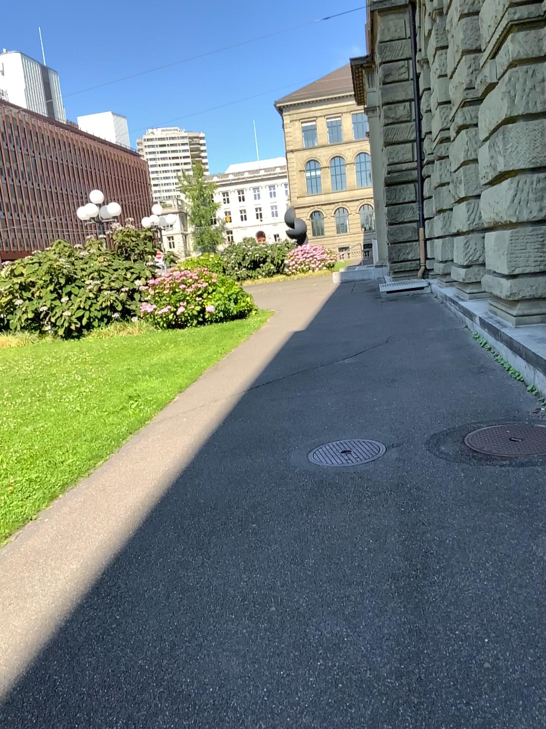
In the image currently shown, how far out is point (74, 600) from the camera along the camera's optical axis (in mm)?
2822

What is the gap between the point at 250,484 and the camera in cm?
402

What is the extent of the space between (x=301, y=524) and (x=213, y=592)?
29.5 inches

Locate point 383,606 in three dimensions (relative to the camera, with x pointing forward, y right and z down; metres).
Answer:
(2.48, 0.46, 1.02)

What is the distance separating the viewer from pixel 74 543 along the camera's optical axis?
3406mm

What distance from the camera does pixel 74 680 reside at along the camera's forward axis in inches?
89.9

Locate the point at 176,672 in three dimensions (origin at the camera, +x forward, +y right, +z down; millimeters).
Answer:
(2256, -356, 1175)

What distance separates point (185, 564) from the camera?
304 cm

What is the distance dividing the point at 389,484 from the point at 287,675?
176cm

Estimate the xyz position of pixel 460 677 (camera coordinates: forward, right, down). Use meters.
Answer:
(2.03, 0.63, 1.07)

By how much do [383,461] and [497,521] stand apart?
1145 mm

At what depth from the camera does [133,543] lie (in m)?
3.31

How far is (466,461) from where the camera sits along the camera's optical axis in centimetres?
393

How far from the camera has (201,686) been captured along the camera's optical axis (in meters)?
2.17

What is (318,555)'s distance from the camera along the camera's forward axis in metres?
2.98

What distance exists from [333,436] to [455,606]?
2469 mm
